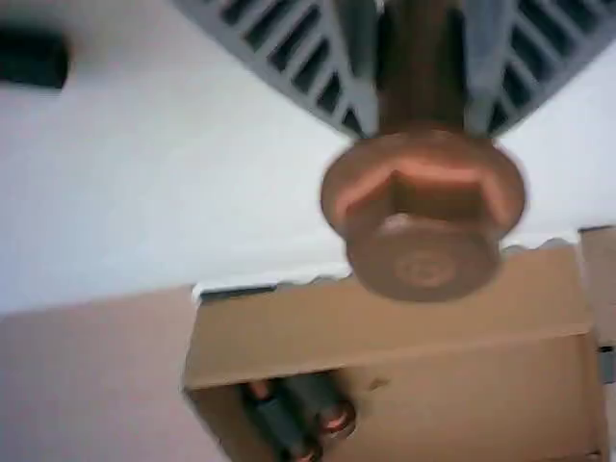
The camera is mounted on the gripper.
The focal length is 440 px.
depth to the point at (32, 357): 27.1 centimetres
the point at (16, 361) / the point at (16, 345) distance: 1.0 centimetres
measured depth of the point at (16, 345): 27.2 centimetres
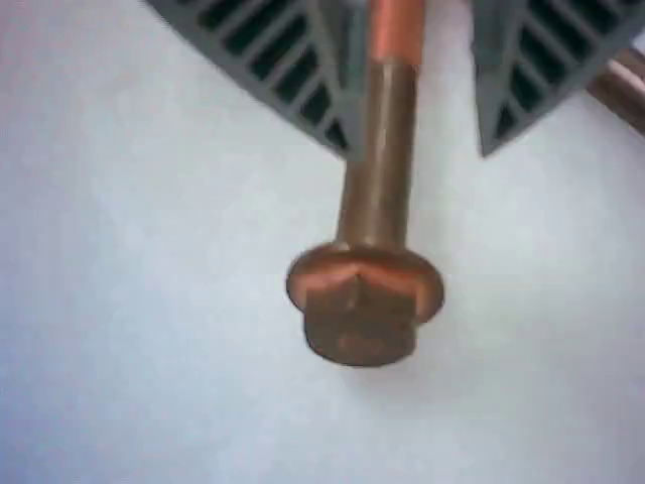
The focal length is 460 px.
depth to the point at (126, 147): 13.3 centimetres
the point at (145, 102) / the point at (126, 147) distance: 1.5 centimetres
measured depth of the point at (145, 102): 12.6 centimetres
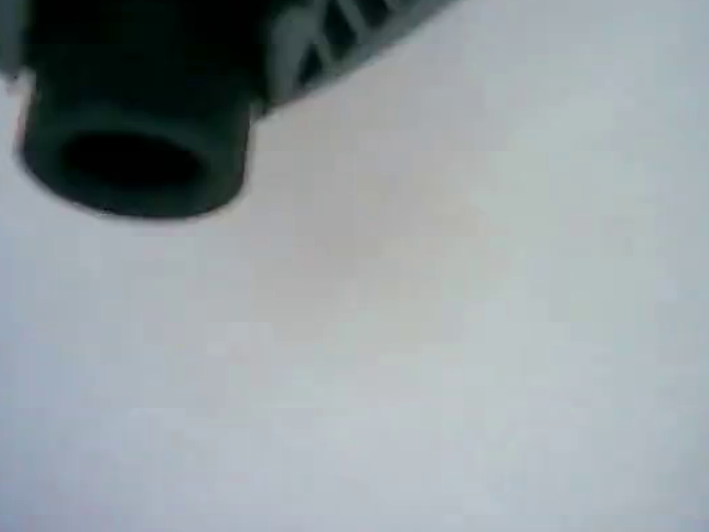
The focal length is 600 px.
depth to the point at (95, 112): 7.7 centimetres
the point at (155, 75) / the black sleeve at pixel (131, 159) distance: 2.0 centimetres
measured depth of the black sleeve at pixel (131, 159): 9.2 centimetres
